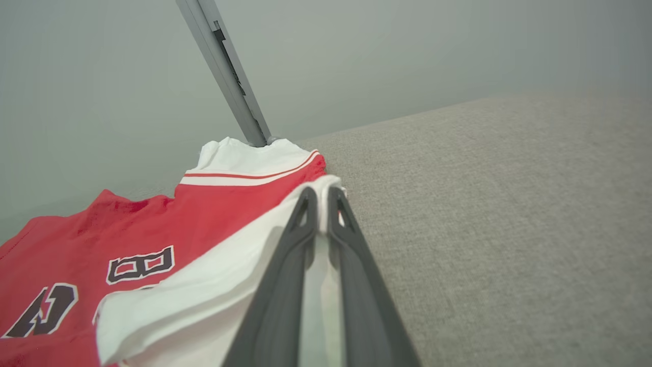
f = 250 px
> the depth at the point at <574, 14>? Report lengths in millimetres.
424 mm
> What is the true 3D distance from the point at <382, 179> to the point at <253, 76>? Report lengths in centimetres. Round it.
43 cm
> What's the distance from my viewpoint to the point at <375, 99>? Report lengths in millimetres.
547 mm
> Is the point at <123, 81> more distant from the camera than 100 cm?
no
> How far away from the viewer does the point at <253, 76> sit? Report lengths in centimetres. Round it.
52 cm
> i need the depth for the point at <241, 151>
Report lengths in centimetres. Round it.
29 cm
